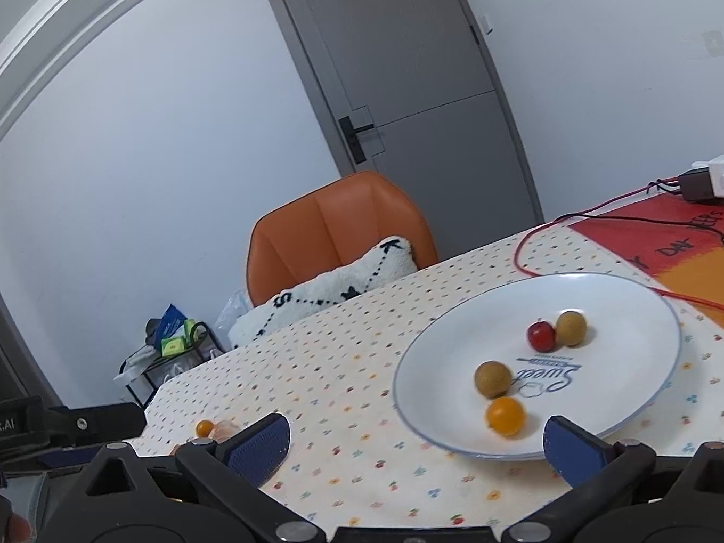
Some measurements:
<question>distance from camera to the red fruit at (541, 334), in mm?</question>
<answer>298</answer>
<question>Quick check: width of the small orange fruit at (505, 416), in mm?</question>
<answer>27</answer>
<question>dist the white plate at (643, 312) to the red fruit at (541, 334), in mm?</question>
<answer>83</answer>
